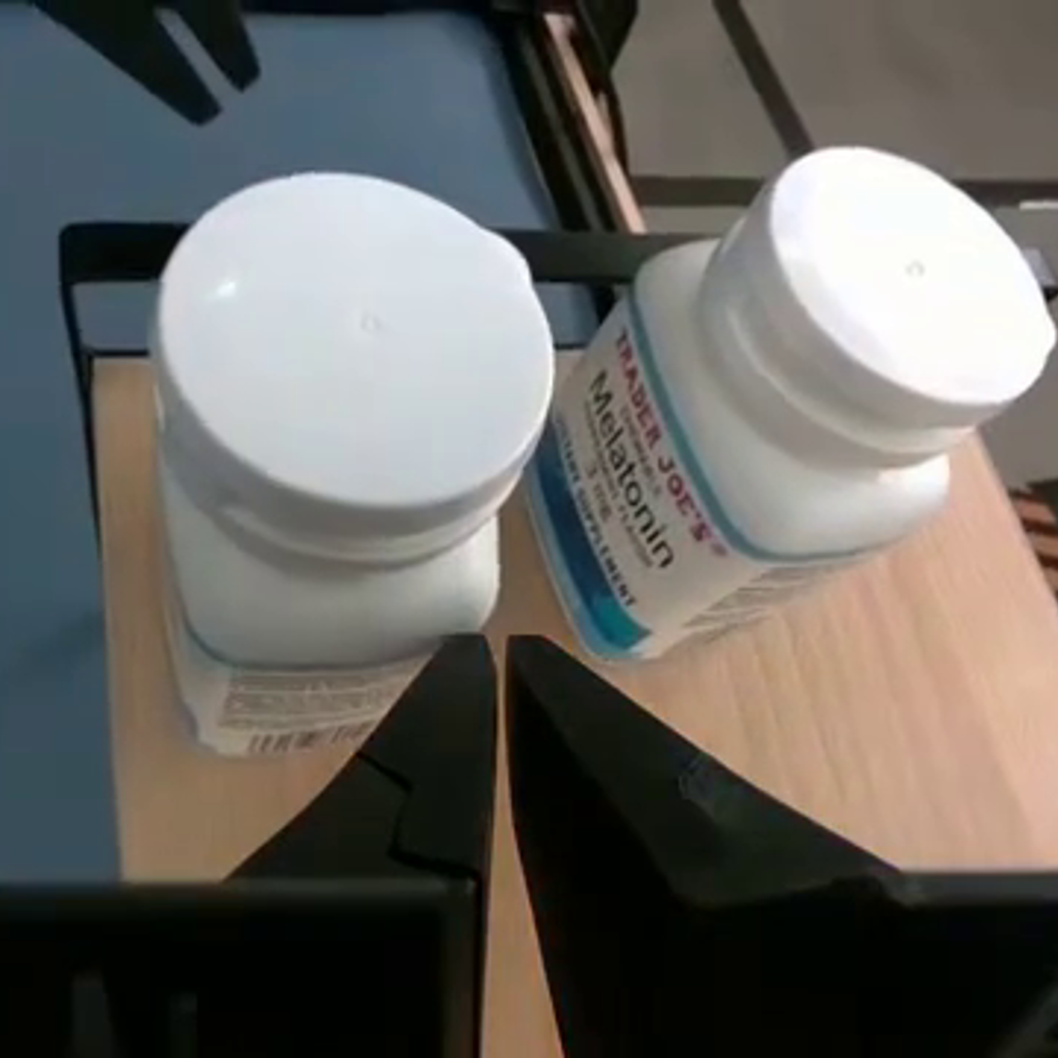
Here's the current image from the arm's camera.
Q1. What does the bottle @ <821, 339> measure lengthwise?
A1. roughly 8.6 centimeters

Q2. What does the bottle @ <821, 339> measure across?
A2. roughly 5.0 centimeters

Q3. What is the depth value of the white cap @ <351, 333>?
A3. roughly 9.0 centimeters

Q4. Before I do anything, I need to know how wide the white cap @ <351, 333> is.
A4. roughly 3.7 centimeters

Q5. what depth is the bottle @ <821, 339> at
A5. roughly 10.9 centimeters

